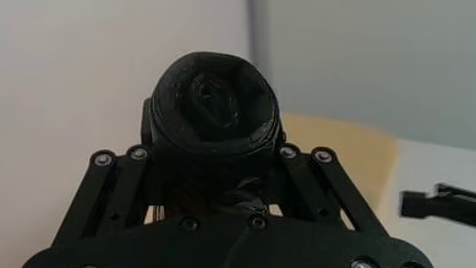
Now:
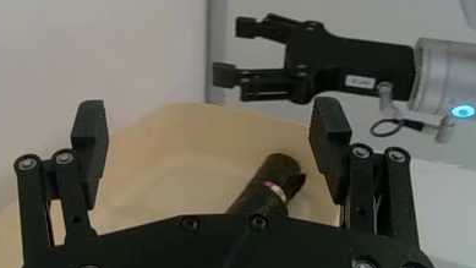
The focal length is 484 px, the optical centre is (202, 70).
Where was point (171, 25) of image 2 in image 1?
[218, 36]
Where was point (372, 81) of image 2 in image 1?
moved
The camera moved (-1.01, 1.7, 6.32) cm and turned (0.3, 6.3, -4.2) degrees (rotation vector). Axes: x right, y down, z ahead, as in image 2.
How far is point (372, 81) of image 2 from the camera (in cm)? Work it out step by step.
Same point in image 1: it moved, so can't triangulate
Estimated depth ≈ 38.8 cm
